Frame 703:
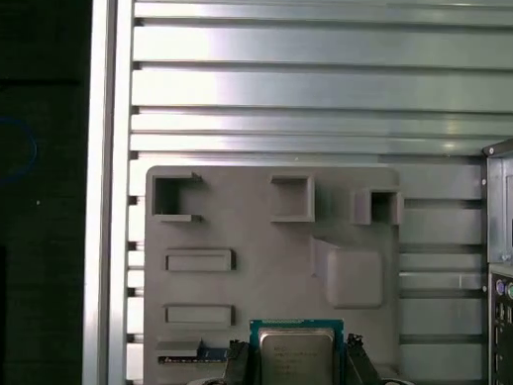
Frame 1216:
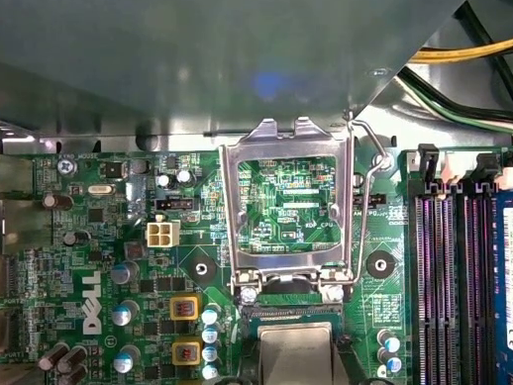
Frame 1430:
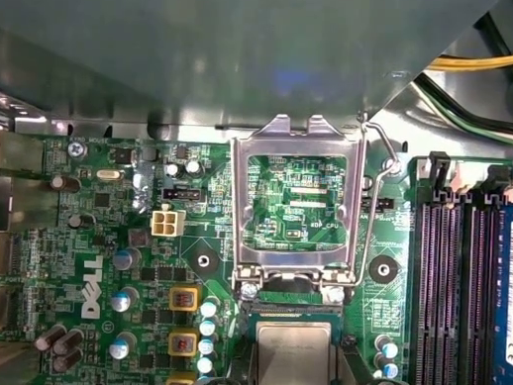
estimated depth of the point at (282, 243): 6in
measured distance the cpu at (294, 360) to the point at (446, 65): 5in
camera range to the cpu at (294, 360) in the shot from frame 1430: 6in
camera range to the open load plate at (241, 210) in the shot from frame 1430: 6in
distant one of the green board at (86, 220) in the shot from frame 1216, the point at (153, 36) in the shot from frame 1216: the green board at (86, 220) in the shot from frame 1216
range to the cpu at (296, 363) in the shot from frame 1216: 6in
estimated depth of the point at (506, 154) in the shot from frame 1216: 6in
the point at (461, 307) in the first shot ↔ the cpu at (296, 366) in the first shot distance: 10in
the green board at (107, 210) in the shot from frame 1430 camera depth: 7in
